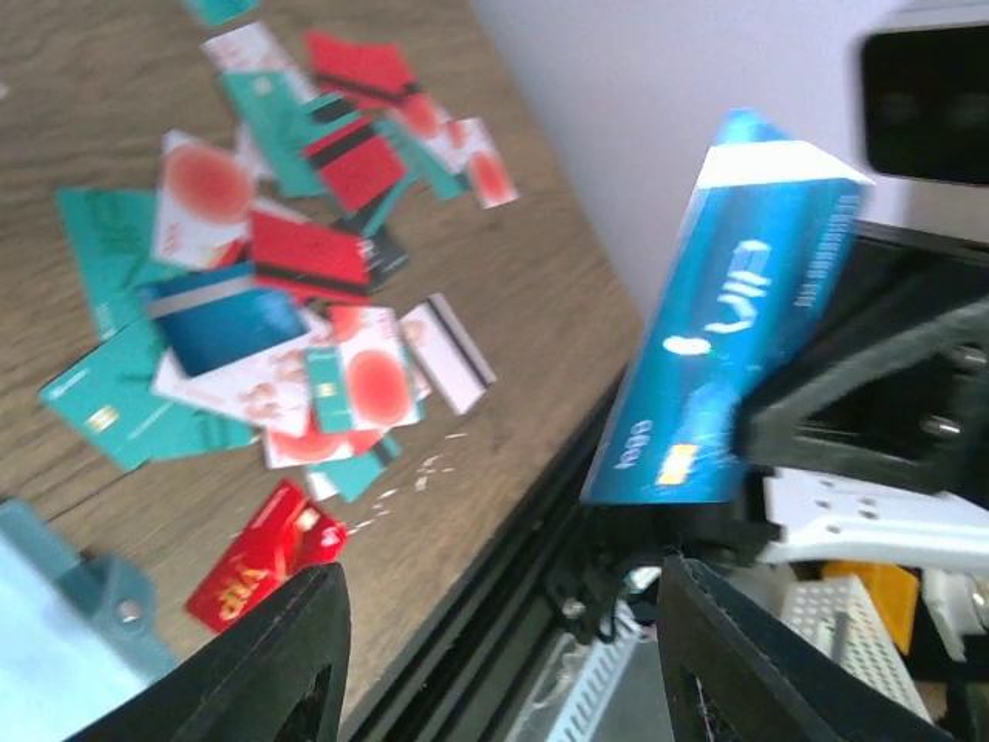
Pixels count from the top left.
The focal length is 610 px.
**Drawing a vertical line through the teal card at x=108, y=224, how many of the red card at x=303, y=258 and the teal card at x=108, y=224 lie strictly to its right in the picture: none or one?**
one

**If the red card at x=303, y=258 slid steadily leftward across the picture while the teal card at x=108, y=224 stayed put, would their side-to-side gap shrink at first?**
yes

